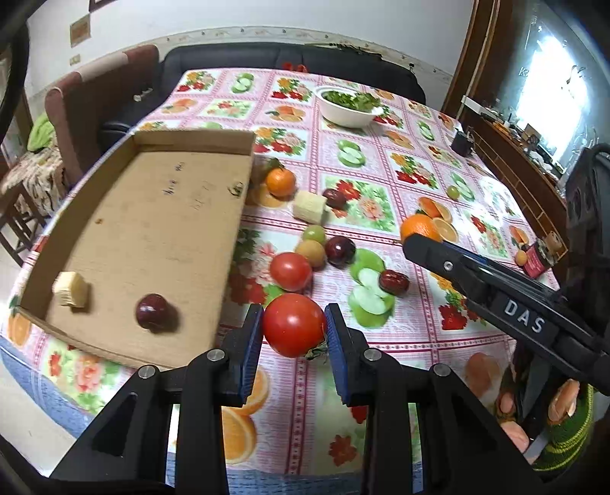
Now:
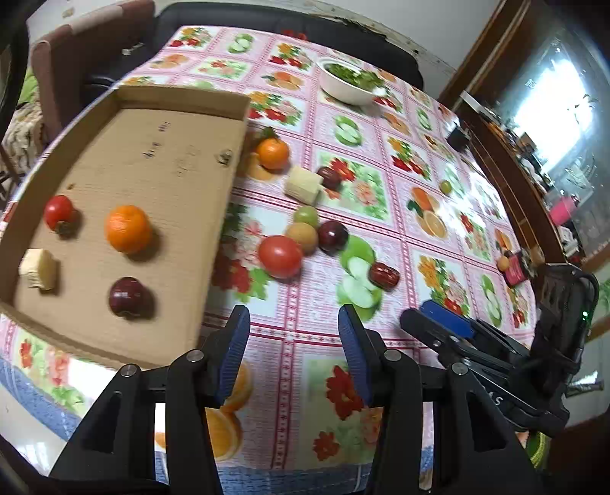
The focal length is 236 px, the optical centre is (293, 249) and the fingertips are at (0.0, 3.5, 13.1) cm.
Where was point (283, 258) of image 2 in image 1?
[292, 272]
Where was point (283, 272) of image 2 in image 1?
[293, 284]
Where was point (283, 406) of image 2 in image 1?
[298, 410]
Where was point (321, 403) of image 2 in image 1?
[336, 407]
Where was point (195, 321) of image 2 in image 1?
[214, 331]
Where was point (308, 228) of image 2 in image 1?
[315, 244]
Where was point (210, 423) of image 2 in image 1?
[225, 424]
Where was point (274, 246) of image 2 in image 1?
[283, 261]
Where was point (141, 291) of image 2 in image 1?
[165, 306]
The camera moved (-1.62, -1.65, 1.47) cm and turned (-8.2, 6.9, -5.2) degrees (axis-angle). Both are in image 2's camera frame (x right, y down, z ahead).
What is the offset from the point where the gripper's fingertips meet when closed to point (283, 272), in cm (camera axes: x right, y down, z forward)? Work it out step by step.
In image 1: (293, 284)
Lens distortion: small
Corrected for the turn = (293, 284) rotated by (8.2, -6.9, 5.2) degrees = (263, 249)
Parallax in y = 249 - 272 = -23 px
Pixels from centre = 249 - 249 = 0 px
Depth = (focal length * move down - pixels from centre * move ahead) / parallax = (236 * (-1.65) - 0 * 1.47) / (-23) = (-389.4 - 0) / (-23) = -389.4 / (-23) = 16.9 cm
Right of the camera = (x - centre x) * depth / focal length = (283 - 293) * 16.9 / 236 = -0.7 cm
Down from the camera = (y - centre y) * depth / focal length = (272 - 249) * 16.9 / 236 = 1.6 cm
Offset = (right, down, depth) - fingertips = (-0.7, 1.6, 16.9) - (0.0, 3.5, 13.1) = (-0.7, -1.9, 3.8) cm
Between the fingers? no
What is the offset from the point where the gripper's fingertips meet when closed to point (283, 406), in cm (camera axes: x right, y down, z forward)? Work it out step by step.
In image 1: (298, 410)
Lens distortion: noticeable, but triangulation still works here
Corrected for the turn = (298, 410) rotated by (8.2, -6.9, 5.2) degrees = (258, 364)
Parallax in y = 364 - 406 = -42 px
Pixels from centre = 364 - 249 = 115 px
Depth = (focal length * move down - pixels from centre * move ahead) / parallax = (236 * (-1.65) - 115 * 1.47) / (-42) = (-389.4 - 169.05) / (-42) = -558.45 / (-42) = 13.3 cm
Right of the camera ≈ -0.7 cm
Down from the camera ≈ 10.6 cm
Offset = (right, down, depth) - fingertips = (-0.7, 10.6, 13.3) - (0.0, 3.5, 13.1) = (-0.7, 7.1, 0.2) cm
Between the fingers? no
